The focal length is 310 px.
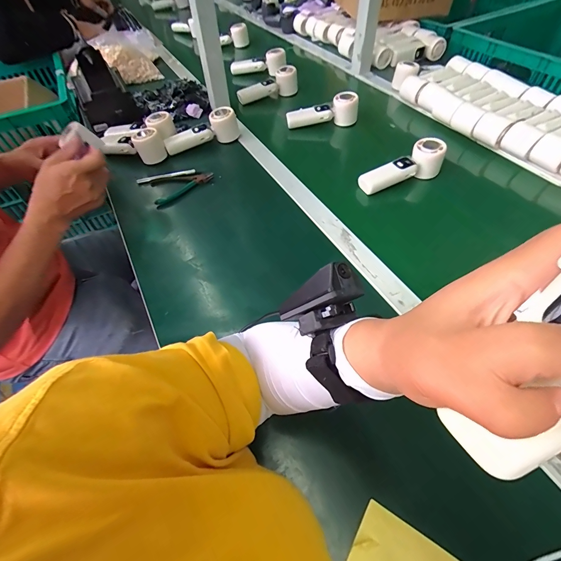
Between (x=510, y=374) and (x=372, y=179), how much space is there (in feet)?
1.683

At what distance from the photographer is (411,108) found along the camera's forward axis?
0.791 metres

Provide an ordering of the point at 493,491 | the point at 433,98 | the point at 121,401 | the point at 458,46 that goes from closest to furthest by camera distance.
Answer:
the point at 121,401 < the point at 493,491 < the point at 433,98 < the point at 458,46

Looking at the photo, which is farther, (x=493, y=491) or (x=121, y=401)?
(x=493, y=491)

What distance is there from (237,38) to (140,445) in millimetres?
1249

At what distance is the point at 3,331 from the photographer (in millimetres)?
477

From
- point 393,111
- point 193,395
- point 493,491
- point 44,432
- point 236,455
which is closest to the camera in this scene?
point 44,432

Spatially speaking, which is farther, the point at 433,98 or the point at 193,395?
the point at 433,98

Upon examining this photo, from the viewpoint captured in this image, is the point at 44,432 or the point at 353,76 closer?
the point at 44,432

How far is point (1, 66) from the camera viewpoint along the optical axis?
0.927 m

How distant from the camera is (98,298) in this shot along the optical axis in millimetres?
698

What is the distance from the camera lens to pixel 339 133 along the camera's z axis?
78.2cm

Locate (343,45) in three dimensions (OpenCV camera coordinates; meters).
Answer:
(0.196, -0.734, 0.969)

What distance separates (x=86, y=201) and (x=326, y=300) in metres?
0.447

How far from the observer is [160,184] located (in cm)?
63.1

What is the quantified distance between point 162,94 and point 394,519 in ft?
3.192

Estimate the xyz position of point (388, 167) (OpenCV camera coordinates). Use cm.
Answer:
(19.9, -20.8, 57.1)

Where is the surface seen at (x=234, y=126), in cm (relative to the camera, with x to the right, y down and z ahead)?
(-10.3, -34.6, 69.8)

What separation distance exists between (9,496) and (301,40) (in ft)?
4.532

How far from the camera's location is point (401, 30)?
3.260ft

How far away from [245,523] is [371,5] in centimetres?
105.2

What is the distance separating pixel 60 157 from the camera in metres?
0.455

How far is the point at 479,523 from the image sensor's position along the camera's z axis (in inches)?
13.82
